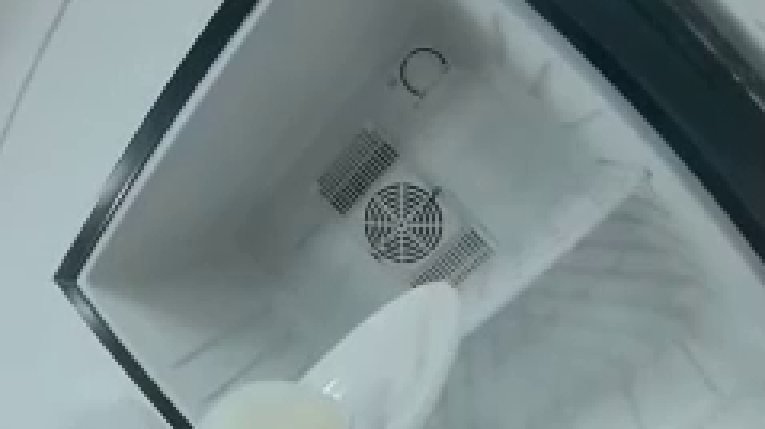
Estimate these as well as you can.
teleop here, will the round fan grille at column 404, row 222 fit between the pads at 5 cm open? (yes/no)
no
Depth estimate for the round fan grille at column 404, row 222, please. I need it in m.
about 0.474 m
